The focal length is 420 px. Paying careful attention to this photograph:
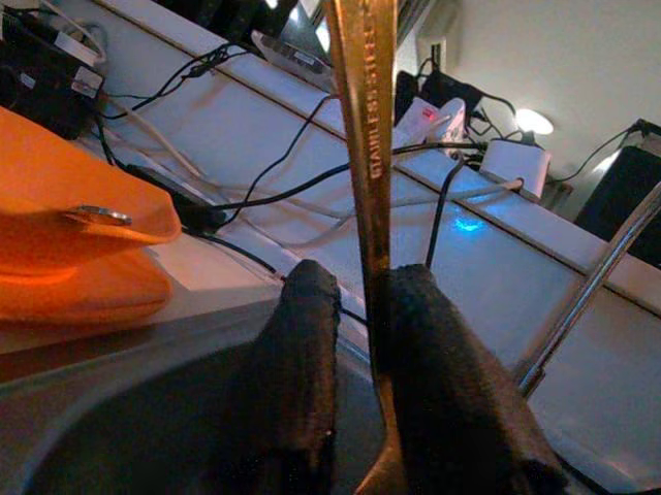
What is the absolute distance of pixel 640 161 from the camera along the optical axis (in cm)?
50.8

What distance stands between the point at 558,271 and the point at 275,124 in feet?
1.284

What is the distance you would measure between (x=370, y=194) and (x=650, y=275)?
0.458 meters

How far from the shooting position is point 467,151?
1.737ft

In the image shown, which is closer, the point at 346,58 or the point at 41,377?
the point at 346,58

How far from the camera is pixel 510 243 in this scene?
0.471m

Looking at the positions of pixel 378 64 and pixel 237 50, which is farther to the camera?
pixel 237 50

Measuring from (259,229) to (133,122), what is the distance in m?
0.258

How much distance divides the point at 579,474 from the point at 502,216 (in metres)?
0.288

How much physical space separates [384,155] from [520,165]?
0.414m

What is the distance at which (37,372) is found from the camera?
181 mm

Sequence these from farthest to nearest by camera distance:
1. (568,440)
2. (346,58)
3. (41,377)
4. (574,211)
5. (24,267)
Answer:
1. (574,211)
2. (568,440)
3. (24,267)
4. (41,377)
5. (346,58)

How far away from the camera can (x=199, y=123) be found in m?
0.587

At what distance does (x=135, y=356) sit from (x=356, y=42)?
0.220 metres

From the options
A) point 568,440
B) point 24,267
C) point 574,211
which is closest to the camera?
point 24,267

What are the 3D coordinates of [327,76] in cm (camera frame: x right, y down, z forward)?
(0.1, -19.6, 48.3)

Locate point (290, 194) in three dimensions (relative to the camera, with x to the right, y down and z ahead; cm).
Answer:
(-4.1, -5.5, 46.3)

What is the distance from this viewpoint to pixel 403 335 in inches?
2.99

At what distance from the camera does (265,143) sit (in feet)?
1.826

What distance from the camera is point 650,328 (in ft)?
1.409

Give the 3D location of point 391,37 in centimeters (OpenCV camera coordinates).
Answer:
(1.1, -3.6, 7.1)

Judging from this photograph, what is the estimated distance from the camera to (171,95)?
604mm

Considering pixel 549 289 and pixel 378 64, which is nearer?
pixel 378 64
